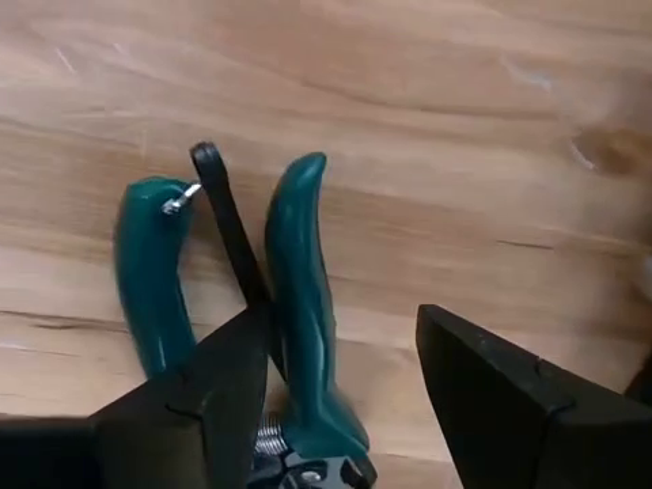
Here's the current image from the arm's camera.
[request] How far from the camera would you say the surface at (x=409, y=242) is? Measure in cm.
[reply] roughly 12.1 cm
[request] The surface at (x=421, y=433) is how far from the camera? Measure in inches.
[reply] roughly 6.0 in
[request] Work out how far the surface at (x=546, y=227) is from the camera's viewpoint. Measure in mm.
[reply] roughly 123 mm
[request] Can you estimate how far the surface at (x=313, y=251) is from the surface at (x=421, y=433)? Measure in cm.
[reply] roughly 8.7 cm
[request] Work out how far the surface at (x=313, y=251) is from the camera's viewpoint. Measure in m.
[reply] roughly 0.107 m
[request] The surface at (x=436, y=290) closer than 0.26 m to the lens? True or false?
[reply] true
